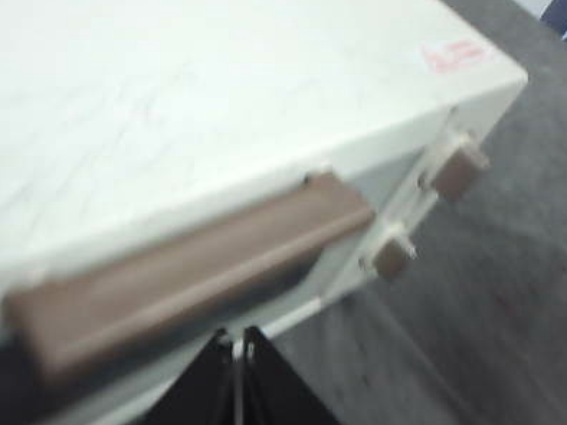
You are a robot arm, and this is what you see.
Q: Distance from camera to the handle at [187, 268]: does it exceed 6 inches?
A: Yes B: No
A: A
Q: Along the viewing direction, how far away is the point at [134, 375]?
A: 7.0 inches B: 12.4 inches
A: B
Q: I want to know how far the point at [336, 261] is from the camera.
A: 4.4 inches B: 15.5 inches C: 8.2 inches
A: B
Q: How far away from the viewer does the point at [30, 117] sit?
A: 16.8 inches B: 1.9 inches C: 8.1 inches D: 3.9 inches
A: C
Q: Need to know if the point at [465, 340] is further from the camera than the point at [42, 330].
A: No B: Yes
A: B
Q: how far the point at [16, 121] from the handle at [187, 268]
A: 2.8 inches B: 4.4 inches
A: A
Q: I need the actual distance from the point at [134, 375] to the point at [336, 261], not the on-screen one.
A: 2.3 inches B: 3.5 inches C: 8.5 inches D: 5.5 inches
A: D
